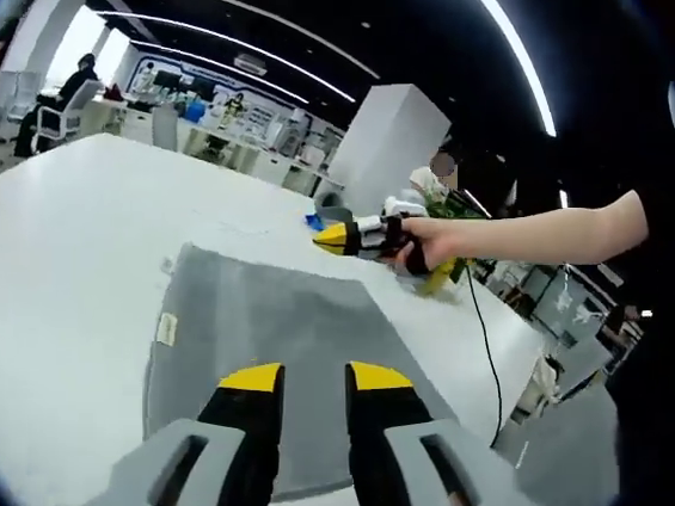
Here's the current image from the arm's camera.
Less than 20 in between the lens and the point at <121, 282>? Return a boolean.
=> true
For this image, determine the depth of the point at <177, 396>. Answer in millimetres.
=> 153 mm
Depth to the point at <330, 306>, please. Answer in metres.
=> 0.417 m
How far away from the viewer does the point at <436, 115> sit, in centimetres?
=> 328.8 cm
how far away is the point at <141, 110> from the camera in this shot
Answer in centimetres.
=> 167.4 cm
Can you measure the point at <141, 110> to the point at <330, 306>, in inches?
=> 110.3 in
